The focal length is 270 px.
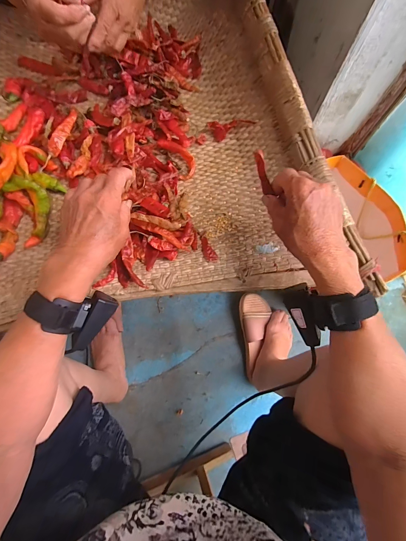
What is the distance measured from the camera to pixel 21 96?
1.585 ft

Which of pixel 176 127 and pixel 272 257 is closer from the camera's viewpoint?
pixel 272 257

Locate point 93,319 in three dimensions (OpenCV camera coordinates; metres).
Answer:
(-0.131, 0.059, 0.318)

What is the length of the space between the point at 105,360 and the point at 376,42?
0.913m

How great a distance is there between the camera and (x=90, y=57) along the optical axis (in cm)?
48.7

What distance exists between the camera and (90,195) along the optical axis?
0.294 metres

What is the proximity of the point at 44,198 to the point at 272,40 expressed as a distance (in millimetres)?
429

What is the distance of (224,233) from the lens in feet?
1.342

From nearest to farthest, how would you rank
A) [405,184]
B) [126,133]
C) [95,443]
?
[95,443], [126,133], [405,184]

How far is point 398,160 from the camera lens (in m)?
0.738

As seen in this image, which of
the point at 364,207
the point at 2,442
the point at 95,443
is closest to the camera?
the point at 2,442

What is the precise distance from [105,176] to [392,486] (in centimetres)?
40.1

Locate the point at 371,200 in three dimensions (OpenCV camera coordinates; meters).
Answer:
(0.367, -0.153, 0.579)

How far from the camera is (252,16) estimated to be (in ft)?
1.406

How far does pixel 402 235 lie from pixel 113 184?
21.40 inches

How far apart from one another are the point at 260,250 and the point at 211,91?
329 mm

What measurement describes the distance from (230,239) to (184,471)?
59.7 centimetres

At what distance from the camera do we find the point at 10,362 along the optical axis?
10.07 inches

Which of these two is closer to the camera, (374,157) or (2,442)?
(2,442)

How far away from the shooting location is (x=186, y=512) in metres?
0.319

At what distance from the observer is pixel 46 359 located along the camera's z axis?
27.1 cm

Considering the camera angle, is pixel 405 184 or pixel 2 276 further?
pixel 405 184

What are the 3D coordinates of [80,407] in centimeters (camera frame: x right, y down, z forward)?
(-15.9, 17.7, 34.5)
